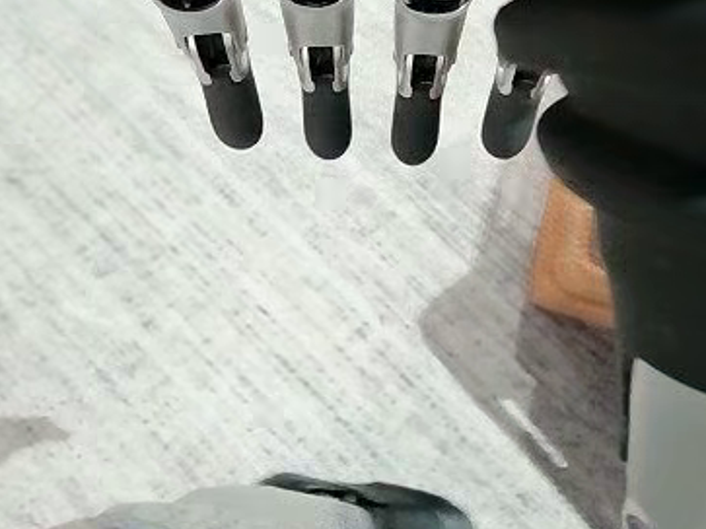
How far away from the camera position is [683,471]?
0.252 feet

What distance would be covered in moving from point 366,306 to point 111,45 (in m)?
0.377

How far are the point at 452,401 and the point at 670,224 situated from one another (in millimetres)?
502

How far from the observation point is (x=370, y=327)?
0.560m

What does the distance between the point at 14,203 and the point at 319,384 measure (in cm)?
33.2

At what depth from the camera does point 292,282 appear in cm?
56.9

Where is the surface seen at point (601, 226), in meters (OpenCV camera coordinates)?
(0.029, -0.004, 0.071)

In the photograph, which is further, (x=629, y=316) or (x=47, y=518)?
(x=47, y=518)

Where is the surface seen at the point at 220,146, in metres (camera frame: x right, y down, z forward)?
(-0.131, -0.116, 0.609)

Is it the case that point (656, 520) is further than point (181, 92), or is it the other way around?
point (181, 92)

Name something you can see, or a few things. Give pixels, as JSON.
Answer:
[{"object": "basket", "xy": [570, 261]}]

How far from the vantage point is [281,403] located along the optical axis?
1.749 feet

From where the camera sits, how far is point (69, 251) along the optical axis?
22.25 inches

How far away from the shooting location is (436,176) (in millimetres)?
614

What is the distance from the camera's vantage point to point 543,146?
74mm

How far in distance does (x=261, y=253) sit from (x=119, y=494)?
23.8cm

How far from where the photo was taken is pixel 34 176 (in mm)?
588
